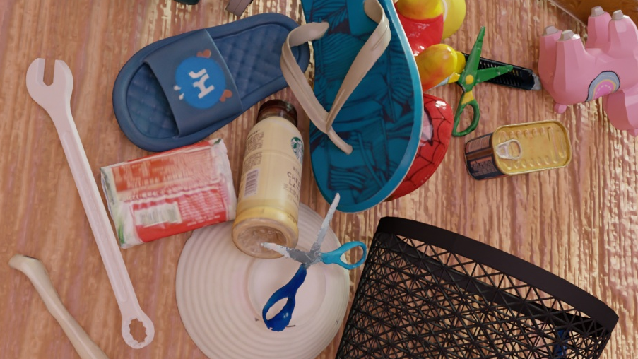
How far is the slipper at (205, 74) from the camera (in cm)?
62.3
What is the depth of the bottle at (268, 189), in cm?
59.4
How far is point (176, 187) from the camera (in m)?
0.575
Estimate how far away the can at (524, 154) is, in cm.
71.2
